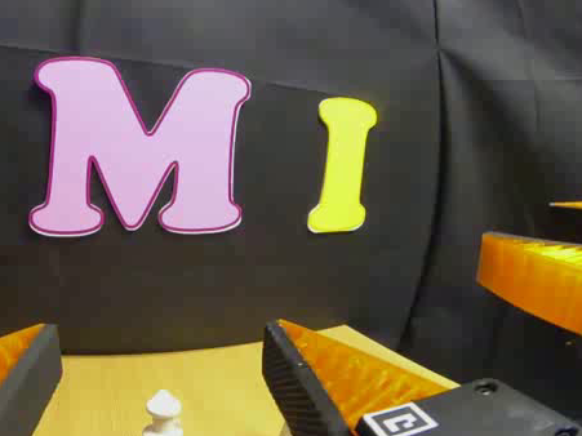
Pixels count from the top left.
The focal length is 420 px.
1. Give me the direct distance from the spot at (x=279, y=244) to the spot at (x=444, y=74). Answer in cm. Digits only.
64.6
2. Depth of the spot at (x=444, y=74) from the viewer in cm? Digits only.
96.5
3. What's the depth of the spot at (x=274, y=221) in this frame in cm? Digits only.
77.5
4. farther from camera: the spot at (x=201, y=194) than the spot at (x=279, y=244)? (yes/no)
No
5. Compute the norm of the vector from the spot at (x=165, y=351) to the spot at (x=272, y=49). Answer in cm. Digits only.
68.9
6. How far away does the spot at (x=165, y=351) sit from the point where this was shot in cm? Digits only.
76.3
